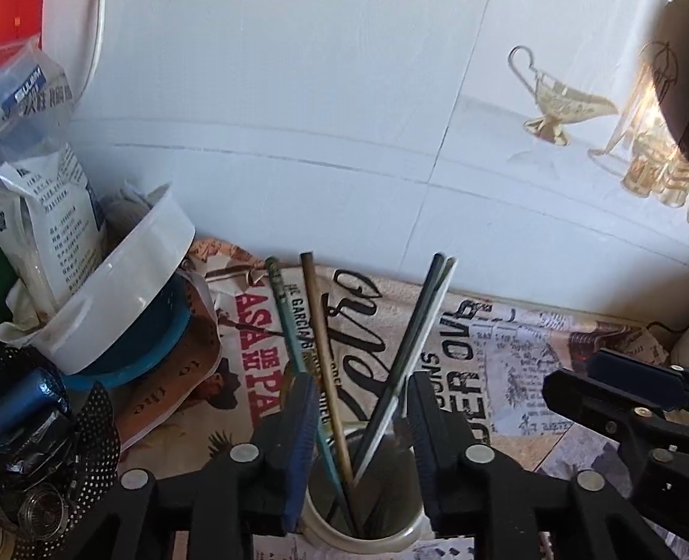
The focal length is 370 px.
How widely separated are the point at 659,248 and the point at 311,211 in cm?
45.7

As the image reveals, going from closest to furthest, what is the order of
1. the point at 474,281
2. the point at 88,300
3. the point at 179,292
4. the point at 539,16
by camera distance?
the point at 88,300
the point at 539,16
the point at 179,292
the point at 474,281

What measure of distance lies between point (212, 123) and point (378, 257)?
0.732 feet

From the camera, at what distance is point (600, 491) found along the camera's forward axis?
0.057m

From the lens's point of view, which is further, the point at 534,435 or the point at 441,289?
the point at 534,435

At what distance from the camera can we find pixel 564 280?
0.413 metres

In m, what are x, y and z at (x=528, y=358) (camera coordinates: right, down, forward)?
(0.234, 0.100, 0.427)

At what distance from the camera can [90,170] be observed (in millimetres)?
330

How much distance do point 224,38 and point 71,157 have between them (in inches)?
6.91

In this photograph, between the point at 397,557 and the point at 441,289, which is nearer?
the point at 441,289

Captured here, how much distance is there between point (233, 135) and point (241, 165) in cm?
3.1

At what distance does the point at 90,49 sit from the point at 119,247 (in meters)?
0.224

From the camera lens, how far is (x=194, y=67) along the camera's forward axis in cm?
26.9

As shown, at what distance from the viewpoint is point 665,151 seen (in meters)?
0.280

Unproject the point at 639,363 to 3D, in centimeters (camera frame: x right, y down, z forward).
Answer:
(13.9, 3.9, 13.1)

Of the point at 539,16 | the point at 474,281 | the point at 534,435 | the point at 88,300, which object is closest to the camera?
the point at 88,300

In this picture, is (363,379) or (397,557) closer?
(397,557)

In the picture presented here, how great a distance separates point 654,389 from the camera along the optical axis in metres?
0.120

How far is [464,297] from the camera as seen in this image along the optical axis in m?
0.397

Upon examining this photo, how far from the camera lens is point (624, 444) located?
89mm

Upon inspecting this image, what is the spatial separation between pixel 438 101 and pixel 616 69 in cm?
18.6

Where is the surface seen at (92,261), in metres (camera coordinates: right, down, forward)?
(-0.203, -0.016, 0.249)

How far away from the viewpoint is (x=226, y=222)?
14.91 inches
